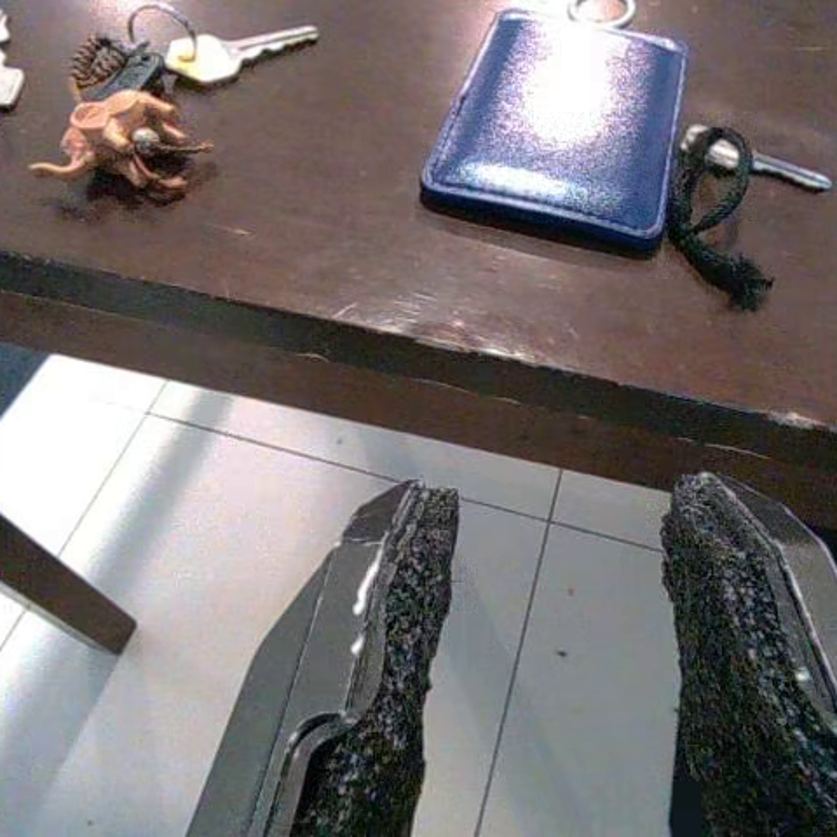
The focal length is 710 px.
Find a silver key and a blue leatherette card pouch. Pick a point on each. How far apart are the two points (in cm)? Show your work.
Silver key: pixel (208, 60), depth ≈ 22.6 cm
Blue leatherette card pouch: pixel (557, 138), depth ≈ 21.1 cm
Gap across the image ≈ 11.6 cm
Depth gap = 22.6 − 21.1 = 1.5 cm
Distance = √(gap across the image² + depth gap²) = √(11.6² + 1.5²) = 11.7 cm
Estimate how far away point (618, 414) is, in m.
0.19
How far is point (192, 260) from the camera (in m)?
0.18
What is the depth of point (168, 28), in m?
0.24
